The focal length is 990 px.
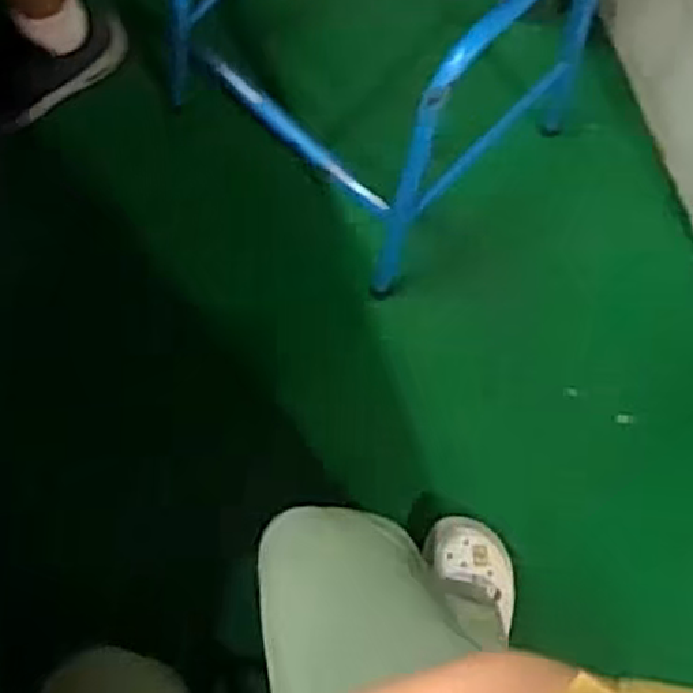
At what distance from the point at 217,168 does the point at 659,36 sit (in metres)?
0.575

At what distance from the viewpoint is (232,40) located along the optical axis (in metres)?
1.330

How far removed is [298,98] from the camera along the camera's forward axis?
1.343 metres

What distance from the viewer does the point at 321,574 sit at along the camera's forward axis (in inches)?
29.82

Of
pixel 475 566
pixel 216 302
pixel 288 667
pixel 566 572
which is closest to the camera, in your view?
pixel 288 667

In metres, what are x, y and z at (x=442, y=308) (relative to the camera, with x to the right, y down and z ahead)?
(0.119, -0.046, 1.262)

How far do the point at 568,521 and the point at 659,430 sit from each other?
170 mm

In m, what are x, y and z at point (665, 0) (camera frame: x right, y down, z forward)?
(0.375, -0.409, 1.239)

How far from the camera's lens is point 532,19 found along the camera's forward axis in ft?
4.297

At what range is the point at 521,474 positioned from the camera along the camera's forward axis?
1263 mm

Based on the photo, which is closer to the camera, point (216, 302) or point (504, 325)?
point (504, 325)

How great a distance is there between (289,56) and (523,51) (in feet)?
0.985

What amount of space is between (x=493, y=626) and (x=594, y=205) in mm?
550

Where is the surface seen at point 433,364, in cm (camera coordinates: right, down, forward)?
(10.7, 2.5, 125.3)

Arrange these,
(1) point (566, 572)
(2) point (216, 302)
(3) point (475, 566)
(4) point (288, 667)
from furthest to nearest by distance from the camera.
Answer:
(2) point (216, 302) → (1) point (566, 572) → (3) point (475, 566) → (4) point (288, 667)

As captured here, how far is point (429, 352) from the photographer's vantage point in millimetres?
1255

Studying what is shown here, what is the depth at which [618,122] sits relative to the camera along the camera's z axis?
1301 mm

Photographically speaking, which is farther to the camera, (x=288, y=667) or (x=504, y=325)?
(x=504, y=325)

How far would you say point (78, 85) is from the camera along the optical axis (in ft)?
4.236

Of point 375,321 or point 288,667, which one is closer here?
point 288,667

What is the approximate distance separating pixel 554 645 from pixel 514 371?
0.342 m

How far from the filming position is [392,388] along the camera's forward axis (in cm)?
125.1

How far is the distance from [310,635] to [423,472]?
497mm
